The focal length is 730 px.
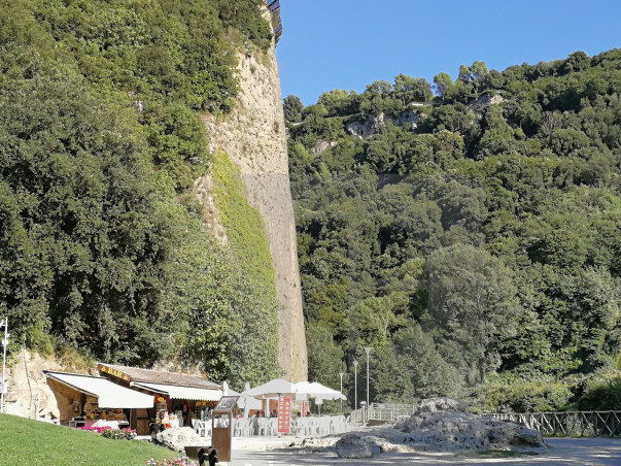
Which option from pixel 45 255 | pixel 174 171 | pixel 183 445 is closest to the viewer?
pixel 183 445

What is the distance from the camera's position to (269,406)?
44.0 meters

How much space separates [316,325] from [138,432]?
41.7 m

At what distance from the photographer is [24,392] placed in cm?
2720

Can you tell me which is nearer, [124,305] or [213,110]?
[124,305]

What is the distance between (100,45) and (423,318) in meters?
40.1

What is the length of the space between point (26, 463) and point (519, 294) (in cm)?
5767

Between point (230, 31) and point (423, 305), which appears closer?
point (230, 31)

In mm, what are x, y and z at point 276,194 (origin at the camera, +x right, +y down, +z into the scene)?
(-2266, -2581, 50287)

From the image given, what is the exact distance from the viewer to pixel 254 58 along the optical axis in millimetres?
50576

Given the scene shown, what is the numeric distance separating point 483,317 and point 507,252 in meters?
9.81

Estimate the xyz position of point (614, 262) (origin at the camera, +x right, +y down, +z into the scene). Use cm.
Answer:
(2838, 273, 6624)

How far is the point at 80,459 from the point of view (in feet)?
44.6

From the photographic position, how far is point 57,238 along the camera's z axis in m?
28.4

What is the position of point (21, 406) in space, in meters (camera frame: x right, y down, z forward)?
(-10.56, 6.38, 26.96)

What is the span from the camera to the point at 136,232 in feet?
97.6

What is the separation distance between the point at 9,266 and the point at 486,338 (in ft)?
152

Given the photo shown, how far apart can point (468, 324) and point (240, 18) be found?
3281cm

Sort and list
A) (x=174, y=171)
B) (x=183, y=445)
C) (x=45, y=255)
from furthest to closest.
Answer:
(x=174, y=171) > (x=45, y=255) > (x=183, y=445)

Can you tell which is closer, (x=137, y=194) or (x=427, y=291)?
(x=137, y=194)

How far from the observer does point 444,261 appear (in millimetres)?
68807

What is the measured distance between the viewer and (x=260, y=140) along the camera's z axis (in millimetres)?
49225

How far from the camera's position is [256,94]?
50165 millimetres
